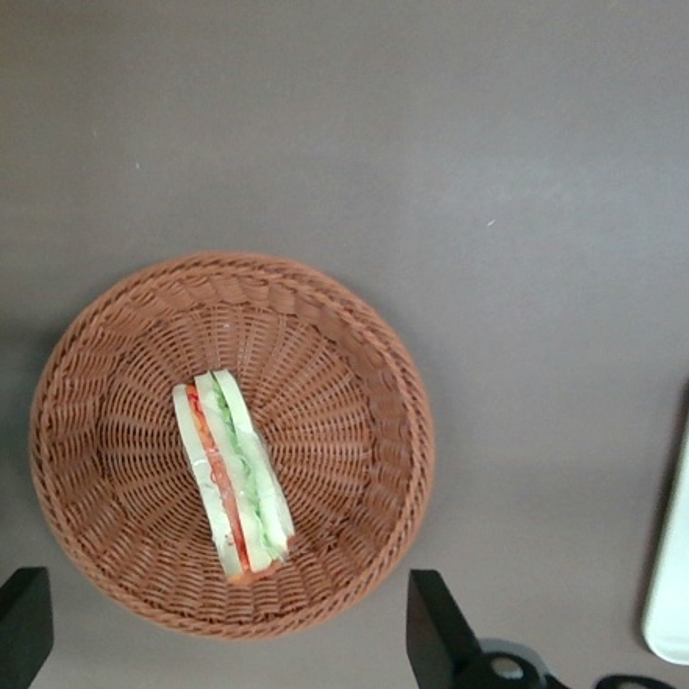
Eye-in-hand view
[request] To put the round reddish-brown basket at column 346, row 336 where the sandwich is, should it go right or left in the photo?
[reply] left
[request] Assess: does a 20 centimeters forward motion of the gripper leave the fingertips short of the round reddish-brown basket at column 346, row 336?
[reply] Yes
